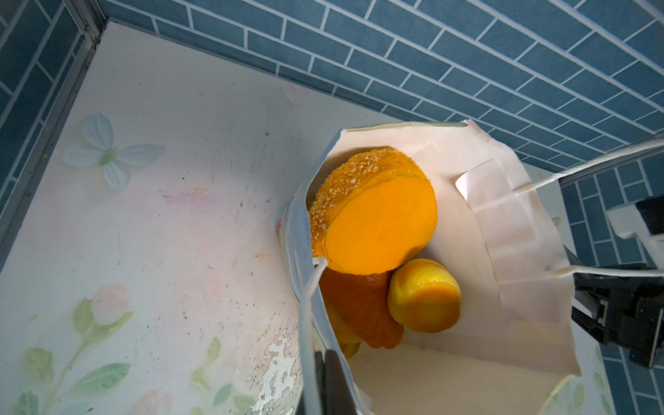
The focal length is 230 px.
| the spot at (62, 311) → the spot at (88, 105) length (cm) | 27.9 |
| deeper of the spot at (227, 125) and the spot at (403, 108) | spot at (403, 108) |
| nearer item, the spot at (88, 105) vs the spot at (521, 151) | spot at (88, 105) |
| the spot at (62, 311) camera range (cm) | 28.3 |
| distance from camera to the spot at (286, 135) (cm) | 44.1 |
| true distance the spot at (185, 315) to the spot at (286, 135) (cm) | 32.2 |
